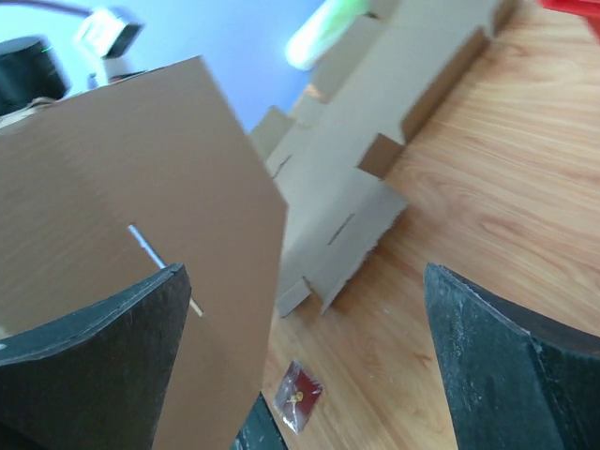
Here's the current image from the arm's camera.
(1) I need to know: is the surface at (25, 207) over 10 inches from the camera?
Solution: no
(2) Compute the depth of the surface at (75, 345) in camera coordinates. [inches] Round it.
Solution: roughly 3 inches
(3) please estimate depth for the surface at (479, 397)
[inches] Round it.
Solution: roughly 4 inches
(4) Measure how far the surface at (562, 425) and the surface at (336, 224) are from each other. [inches] Round it.
Solution: roughly 21 inches
(5) Determine whether the surface at (18, 52) is positioned at a distance of less than 30 inches from the camera.
Solution: yes
(6) So how far is the surface at (75, 345) from the surface at (479, 397)? [inches] Round it.
Solution: roughly 4 inches
(7) Could you estimate how far the surface at (336, 224) is from the camera? [inches] Round it.
Solution: roughly 24 inches
(8) Which is nearer in depth, the surface at (187, 369) or the surface at (562, 425)?
Solution: the surface at (562, 425)
